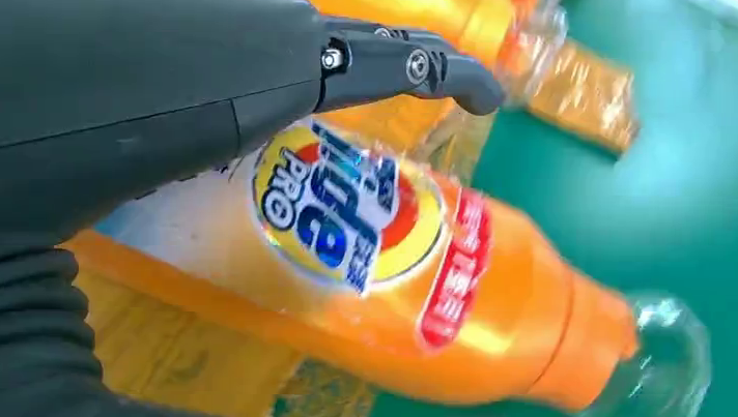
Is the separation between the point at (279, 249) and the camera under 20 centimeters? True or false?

true

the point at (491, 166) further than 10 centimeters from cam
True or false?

true

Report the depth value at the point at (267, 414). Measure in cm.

15.2 centimeters

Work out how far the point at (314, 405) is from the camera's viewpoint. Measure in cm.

15.6 centimeters

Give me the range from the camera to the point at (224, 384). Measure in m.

0.153 meters

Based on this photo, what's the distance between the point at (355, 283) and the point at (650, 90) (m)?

0.314 meters

